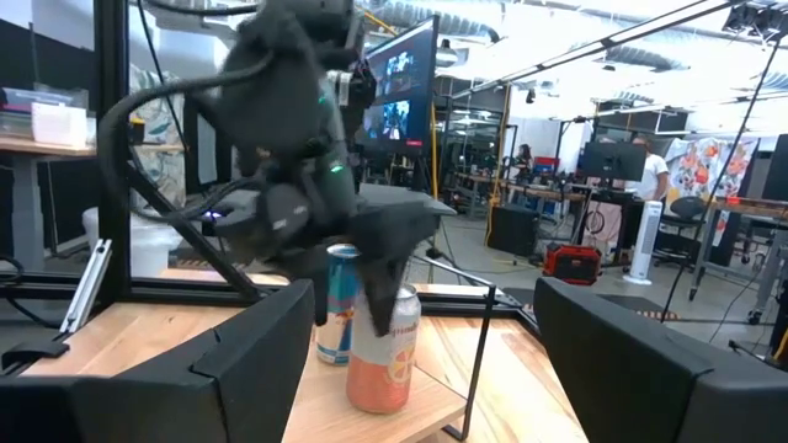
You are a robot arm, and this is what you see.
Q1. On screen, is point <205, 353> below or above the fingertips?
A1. below

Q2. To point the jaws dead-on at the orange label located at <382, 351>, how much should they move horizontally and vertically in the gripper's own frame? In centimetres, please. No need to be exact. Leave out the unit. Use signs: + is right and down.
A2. [-2, 19]

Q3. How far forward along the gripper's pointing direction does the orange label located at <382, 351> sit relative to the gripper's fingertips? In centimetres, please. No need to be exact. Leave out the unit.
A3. 22

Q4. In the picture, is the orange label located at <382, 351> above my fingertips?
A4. no

